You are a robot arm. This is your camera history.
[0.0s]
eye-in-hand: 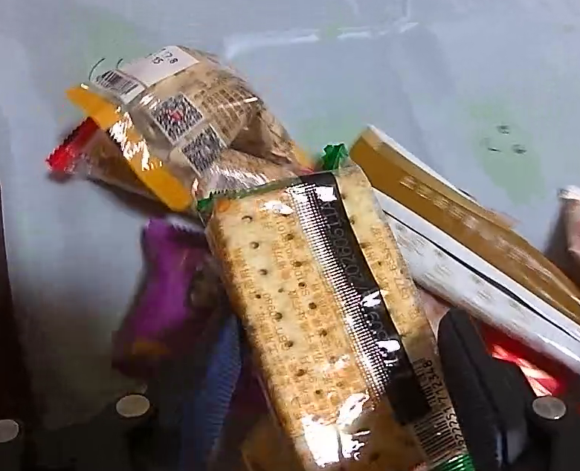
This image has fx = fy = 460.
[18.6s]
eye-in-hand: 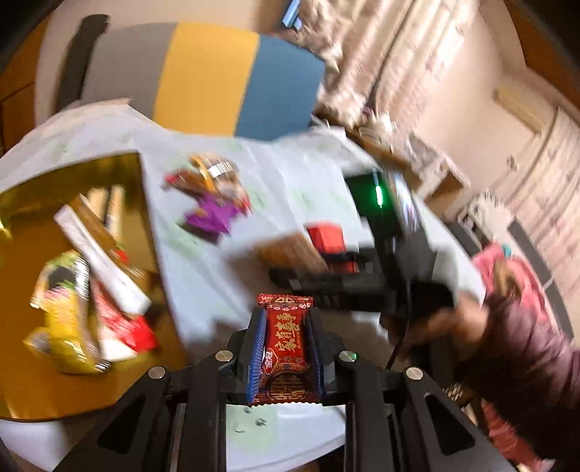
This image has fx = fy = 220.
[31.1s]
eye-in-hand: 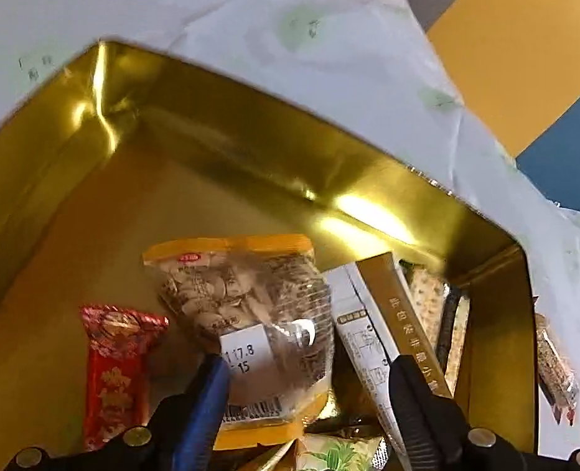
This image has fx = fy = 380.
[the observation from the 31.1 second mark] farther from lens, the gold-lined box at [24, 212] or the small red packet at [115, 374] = the gold-lined box
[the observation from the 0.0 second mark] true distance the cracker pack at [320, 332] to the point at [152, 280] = 8.3 cm
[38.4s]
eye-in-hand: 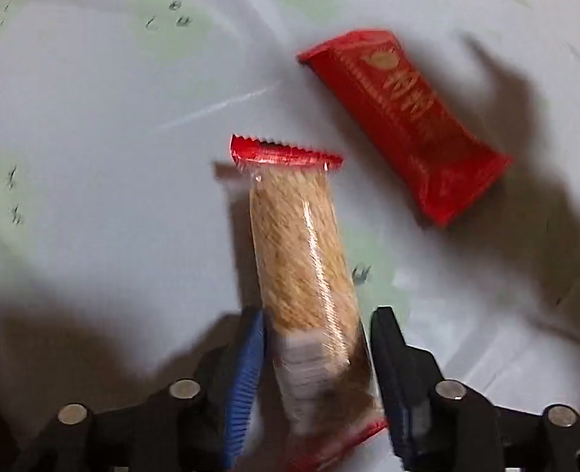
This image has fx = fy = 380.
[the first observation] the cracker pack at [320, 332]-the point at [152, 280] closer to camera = the cracker pack at [320, 332]
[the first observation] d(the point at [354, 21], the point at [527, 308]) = 20.1 cm
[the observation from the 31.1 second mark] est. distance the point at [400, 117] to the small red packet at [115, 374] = 28.2 cm
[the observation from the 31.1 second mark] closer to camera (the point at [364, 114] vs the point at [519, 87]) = the point at [364, 114]
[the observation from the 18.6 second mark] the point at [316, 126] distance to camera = 98.5 cm
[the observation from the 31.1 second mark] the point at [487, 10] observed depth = 66.4 cm
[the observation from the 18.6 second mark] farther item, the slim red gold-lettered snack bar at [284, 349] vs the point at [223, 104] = the point at [223, 104]
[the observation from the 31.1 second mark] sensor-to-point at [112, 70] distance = 17.2 cm
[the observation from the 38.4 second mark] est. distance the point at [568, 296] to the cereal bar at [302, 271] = 14.8 cm
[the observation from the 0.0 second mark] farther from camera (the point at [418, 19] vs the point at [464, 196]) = the point at [418, 19]
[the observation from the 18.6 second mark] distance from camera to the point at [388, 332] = 18.4 cm
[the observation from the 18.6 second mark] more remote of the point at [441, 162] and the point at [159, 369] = the point at [441, 162]
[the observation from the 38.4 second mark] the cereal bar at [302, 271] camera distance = 11.6 cm
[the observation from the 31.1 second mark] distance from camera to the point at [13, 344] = 12.6 cm
